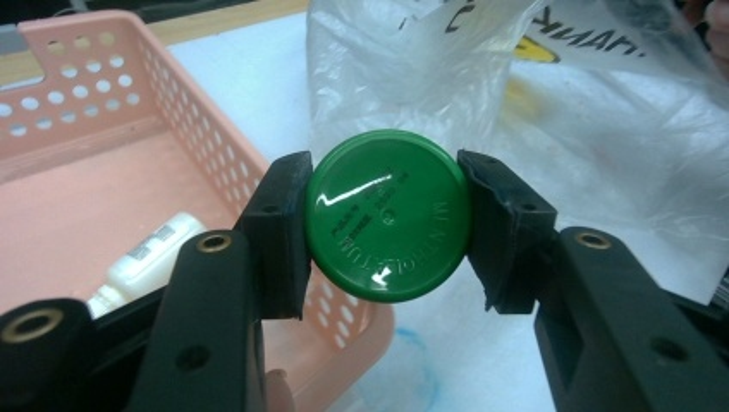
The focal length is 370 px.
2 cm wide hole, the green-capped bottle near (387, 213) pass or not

Nope.

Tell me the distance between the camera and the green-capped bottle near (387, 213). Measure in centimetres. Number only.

8.2

